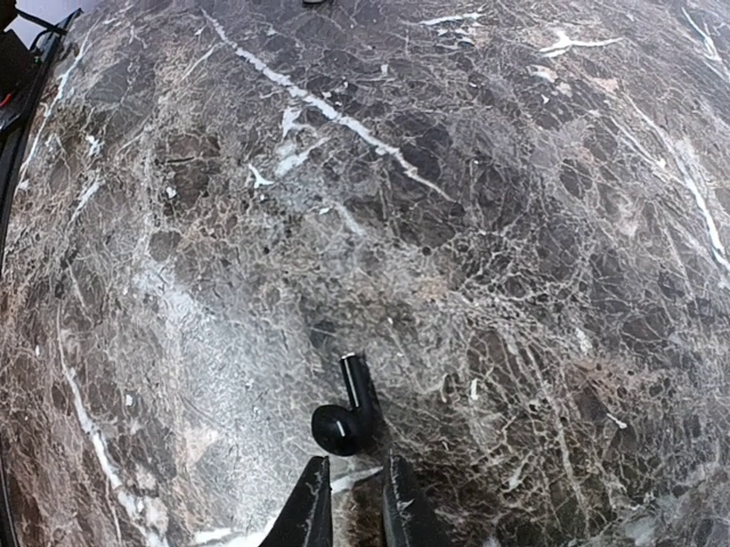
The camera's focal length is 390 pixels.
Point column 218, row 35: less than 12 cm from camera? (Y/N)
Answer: N
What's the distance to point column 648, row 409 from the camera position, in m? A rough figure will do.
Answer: 0.10 m
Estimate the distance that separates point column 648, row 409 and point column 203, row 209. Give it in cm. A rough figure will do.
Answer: 19 cm
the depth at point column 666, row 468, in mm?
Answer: 88 mm
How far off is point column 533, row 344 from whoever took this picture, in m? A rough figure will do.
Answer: 0.11 m
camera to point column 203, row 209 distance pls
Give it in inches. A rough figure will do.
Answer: 6 in
